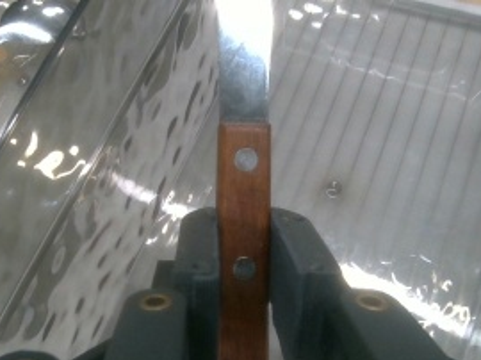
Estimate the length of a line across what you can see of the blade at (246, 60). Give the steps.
Real size ≈ 1.1 cm
Opposite edges: (220, 62), (270, 60)
Size in the image = √((270 − 220)² + (62 − 60)²) = 50 px
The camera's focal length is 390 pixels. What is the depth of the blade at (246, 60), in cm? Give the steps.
Depth = focal length × real size ÷ size in the image = 390 × 1.1 ÷ 50 = 8.6 cm
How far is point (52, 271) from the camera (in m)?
0.12
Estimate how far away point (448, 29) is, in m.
0.21
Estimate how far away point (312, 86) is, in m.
0.21
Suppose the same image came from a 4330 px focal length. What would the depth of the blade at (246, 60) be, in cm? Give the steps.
Depth = focal length × real size ÷ size in the image = 4330 × 1.1 ÷ 50 = 95.3 cm
